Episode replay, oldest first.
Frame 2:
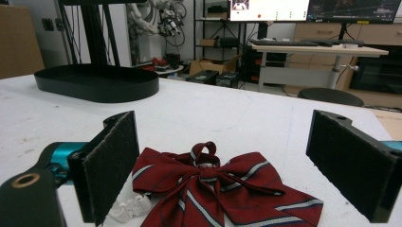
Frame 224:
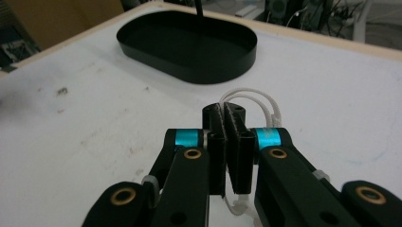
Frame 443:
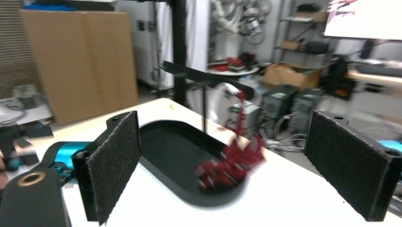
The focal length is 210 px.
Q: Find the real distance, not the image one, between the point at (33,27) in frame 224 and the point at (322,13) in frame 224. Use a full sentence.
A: In the real scene, the point at (33,27) in frame 224 and the point at (322,13) in frame 224 are separated by 80.4 in, point to point.
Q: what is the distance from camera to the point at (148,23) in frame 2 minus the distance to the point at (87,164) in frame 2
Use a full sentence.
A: From the viewpoint, the point at (148,23) in frame 2 is farther than the point at (87,164) in frame 2 by approximately 103.7 in.
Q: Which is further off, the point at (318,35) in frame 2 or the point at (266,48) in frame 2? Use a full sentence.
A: As for the point at (318,35) in frame 2 and the point at (266,48) in frame 2, the farther away is the point at (318,35) in frame 2.
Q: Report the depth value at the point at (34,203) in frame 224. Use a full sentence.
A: The point at (34,203) in frame 224 has a depth from the camera of 8.5 in.
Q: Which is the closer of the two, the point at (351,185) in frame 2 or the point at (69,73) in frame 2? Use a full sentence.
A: Comparing how far the point at (351,185) in frame 2 and the point at (69,73) in frame 2 are from the camera, the nearer is the point at (351,185) in frame 2.
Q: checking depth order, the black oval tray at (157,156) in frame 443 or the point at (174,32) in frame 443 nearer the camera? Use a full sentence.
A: The black oval tray at (157,156) in frame 443 and the point at (174,32) in frame 443 differ in depth, and the closer of them is the black oval tray at (157,156) in frame 443.
